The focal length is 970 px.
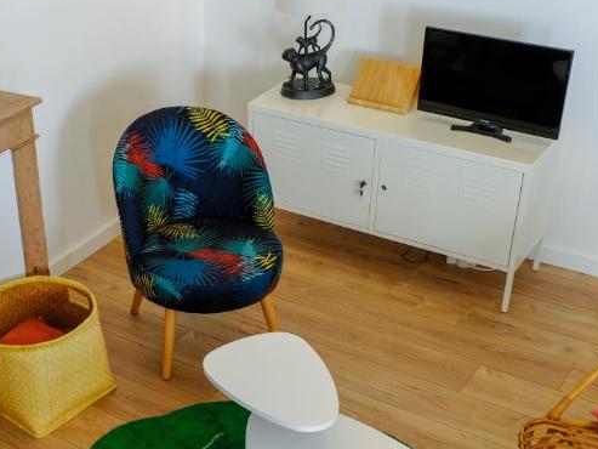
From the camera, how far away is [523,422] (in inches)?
128

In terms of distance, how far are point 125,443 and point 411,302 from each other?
136 centimetres

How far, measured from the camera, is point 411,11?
4.04 metres

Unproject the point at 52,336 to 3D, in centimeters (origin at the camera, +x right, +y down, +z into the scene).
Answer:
(-85, 39, 330)

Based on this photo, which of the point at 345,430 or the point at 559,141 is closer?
the point at 345,430

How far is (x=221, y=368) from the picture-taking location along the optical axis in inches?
107

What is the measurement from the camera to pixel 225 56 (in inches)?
178

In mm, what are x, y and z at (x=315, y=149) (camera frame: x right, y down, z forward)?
(64, -300, 3971)

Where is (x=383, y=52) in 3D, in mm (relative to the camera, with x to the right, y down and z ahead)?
(348, -717, 4171)

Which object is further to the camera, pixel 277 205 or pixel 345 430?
pixel 277 205

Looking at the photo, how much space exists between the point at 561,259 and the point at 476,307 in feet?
1.73

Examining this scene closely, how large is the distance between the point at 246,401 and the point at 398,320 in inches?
50.8

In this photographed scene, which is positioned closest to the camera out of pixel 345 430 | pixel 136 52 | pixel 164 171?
pixel 345 430

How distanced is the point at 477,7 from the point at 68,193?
177 centimetres

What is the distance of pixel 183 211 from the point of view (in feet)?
11.4

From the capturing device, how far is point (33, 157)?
3267mm

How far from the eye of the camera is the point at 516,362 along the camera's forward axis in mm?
3568

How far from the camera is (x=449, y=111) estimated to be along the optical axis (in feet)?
12.7

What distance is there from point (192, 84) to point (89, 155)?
31.4 inches

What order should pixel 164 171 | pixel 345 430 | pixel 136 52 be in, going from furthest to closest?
pixel 136 52 > pixel 164 171 > pixel 345 430

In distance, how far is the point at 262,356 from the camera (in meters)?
2.79

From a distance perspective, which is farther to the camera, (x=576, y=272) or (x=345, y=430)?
(x=576, y=272)

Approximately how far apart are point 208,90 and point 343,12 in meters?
0.81
